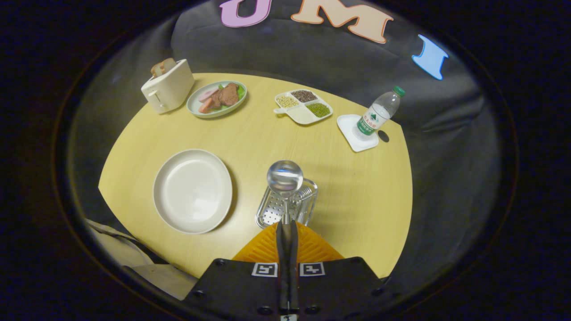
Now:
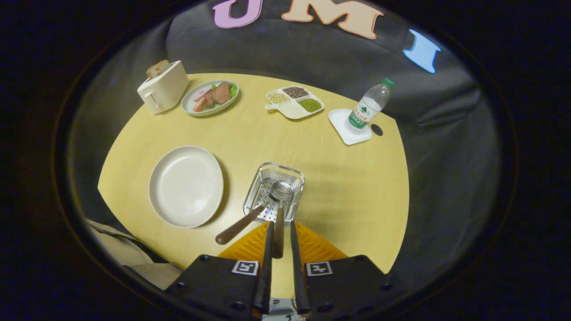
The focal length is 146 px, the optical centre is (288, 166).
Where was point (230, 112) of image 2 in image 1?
[238, 114]
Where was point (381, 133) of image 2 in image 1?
[387, 140]
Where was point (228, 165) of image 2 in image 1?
[236, 170]
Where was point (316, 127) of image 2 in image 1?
[325, 133]
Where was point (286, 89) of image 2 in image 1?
[295, 92]
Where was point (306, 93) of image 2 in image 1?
[314, 98]
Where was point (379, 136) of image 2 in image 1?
[386, 143]
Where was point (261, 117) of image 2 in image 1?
[270, 121]
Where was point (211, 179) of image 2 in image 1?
[219, 184]
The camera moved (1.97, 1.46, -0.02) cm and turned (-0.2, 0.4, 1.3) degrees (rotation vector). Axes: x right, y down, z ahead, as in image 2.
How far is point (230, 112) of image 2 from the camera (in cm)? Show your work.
In image 1: (238, 114)
Lens distortion: too large to triangulate
Depth ≈ 40.3 cm
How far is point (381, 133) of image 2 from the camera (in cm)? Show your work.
In image 1: (387, 140)
Lens distortion: too large to triangulate
Depth ≈ 43.2 cm
